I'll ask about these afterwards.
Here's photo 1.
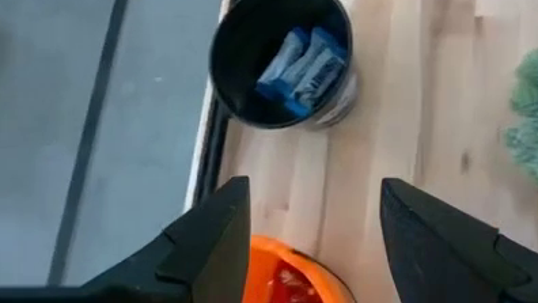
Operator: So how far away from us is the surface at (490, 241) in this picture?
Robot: The surface at (490, 241) sits about 0.073 m away.
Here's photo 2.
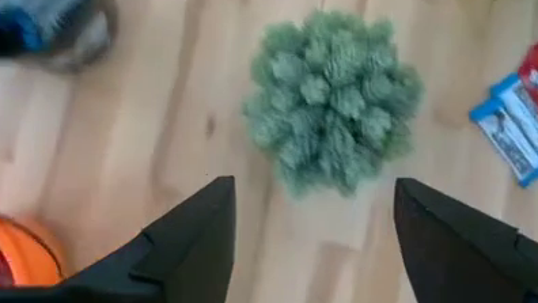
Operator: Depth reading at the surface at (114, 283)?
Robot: 0.060 m.
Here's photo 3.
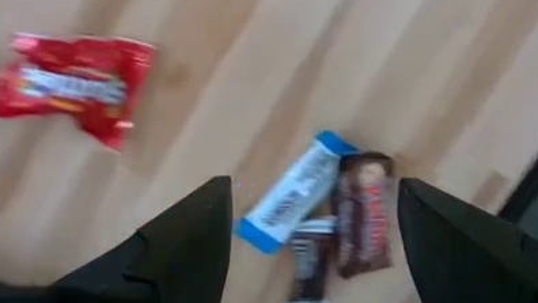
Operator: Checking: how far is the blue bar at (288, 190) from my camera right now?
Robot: Around 0.297 m.
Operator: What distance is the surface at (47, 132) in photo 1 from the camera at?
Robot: I'd say 1.876 m.
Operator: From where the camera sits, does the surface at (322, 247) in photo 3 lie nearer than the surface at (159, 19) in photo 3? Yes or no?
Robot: no
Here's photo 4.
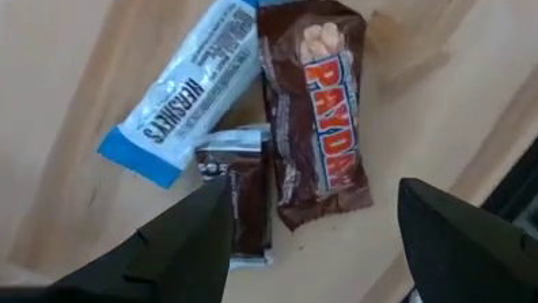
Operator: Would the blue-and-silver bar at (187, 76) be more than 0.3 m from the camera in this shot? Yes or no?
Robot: no
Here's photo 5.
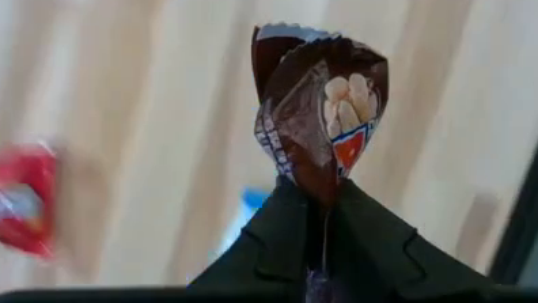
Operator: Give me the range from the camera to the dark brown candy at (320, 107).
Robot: Depth: 0.093 m.
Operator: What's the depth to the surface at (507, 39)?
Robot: Estimated at 0.239 m.
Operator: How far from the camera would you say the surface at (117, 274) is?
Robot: Approximately 0.286 m.
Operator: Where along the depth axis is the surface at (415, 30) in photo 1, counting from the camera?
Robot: The camera is 0.473 m from the surface at (415, 30) in photo 1.
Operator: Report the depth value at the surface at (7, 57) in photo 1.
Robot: Around 2.048 m.
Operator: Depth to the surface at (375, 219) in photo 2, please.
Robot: Looks like 0.438 m.
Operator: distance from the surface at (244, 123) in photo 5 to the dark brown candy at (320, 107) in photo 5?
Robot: Around 0.169 m, point to point.
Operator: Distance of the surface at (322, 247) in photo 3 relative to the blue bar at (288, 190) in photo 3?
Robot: Looks like 0.048 m.
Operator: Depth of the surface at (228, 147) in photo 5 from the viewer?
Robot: Roughly 0.264 m.
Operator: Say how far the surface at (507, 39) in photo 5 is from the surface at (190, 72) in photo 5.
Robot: They're about 0.181 m apart.
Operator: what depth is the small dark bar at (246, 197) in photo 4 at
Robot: 0.186 m, roughly.
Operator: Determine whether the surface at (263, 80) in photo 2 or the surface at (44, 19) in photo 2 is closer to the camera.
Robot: That would be the surface at (263, 80) in photo 2.
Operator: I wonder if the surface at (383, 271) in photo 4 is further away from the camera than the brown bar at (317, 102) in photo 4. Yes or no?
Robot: yes
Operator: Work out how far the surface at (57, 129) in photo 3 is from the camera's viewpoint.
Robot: Its depth is about 0.278 m.
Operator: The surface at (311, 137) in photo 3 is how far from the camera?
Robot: About 0.296 m.
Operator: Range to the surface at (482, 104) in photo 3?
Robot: The depth is 0.301 m.
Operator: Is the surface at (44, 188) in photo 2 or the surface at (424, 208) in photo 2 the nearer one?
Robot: The surface at (424, 208) in photo 2 is closer to the camera.
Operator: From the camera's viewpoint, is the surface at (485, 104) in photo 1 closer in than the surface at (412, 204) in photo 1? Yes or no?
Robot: no
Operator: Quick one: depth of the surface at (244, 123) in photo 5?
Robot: Looks like 0.260 m.
